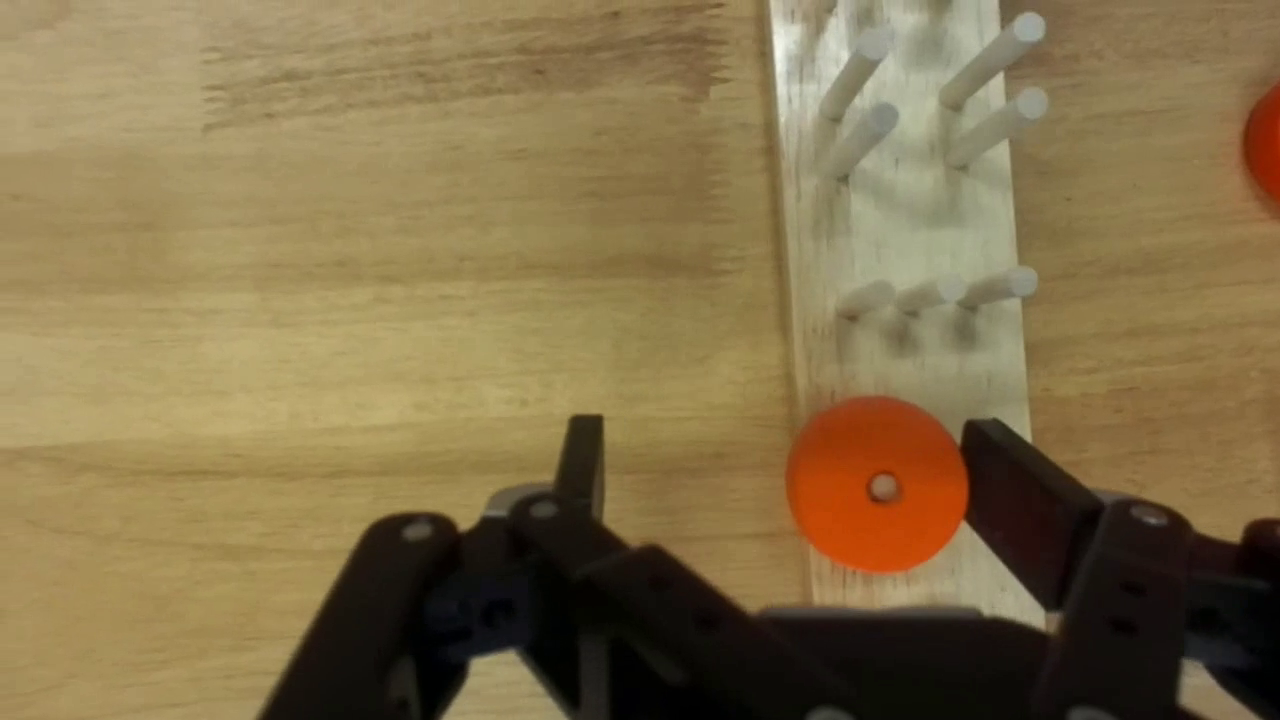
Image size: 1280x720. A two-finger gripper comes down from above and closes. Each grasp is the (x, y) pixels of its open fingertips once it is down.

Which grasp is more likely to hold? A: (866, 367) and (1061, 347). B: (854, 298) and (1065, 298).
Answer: B

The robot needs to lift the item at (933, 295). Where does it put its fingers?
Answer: [[949, 229], [956, 353]]

